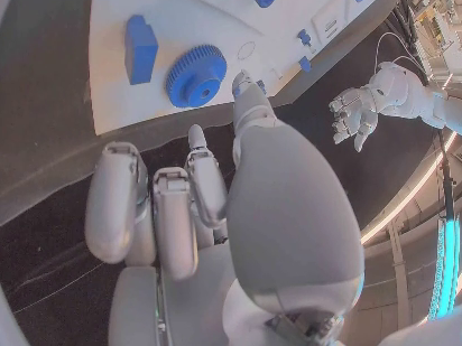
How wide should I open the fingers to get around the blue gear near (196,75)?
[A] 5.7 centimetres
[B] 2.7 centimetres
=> [A] 5.7 centimetres
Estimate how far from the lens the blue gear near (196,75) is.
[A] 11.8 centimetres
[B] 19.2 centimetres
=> [A] 11.8 centimetres
